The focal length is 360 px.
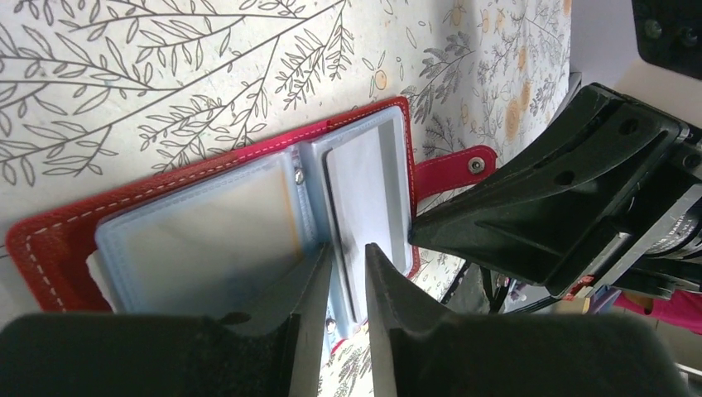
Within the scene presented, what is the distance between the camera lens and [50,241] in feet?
0.267

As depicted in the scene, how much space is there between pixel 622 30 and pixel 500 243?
483 mm

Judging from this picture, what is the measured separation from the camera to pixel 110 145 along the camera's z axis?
0.089m

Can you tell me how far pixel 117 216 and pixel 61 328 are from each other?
0.208 feet

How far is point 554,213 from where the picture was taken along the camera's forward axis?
18.5cm

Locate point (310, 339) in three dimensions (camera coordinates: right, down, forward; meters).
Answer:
(-0.011, 0.036, 0.092)

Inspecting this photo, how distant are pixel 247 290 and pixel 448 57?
18.0cm

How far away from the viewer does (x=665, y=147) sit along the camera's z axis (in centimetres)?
15.2

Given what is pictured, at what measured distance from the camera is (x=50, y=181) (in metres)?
0.081

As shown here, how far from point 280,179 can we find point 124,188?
0.154 ft

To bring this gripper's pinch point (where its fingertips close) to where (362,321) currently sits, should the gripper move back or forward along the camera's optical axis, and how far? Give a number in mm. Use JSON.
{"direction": "forward", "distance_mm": 20}

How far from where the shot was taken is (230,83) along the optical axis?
112 millimetres

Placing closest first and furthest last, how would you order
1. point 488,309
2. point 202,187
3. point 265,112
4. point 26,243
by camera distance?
point 26,243 < point 202,187 < point 265,112 < point 488,309

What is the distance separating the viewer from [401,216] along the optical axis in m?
0.183

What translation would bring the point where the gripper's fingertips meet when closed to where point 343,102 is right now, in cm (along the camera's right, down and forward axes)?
(-0.2, -6.2, 0.3)

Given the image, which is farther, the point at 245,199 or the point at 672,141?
the point at 672,141

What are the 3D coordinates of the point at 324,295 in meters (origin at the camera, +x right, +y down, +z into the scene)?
(-0.011, 0.034, 0.131)

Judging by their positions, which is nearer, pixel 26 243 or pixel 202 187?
pixel 26 243

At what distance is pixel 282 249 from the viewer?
0.424 ft

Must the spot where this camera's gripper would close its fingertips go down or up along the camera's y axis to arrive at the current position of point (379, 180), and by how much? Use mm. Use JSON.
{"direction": "up", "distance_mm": 29}

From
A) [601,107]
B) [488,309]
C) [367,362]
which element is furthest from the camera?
[488,309]

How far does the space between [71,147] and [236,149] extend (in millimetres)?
43

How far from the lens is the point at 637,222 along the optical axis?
170 mm

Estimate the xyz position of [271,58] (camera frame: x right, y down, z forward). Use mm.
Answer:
(-28, -49, 122)

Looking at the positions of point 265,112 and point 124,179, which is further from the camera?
point 265,112

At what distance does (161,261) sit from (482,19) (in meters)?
0.252

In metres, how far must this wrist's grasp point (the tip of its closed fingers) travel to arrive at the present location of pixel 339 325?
0.040
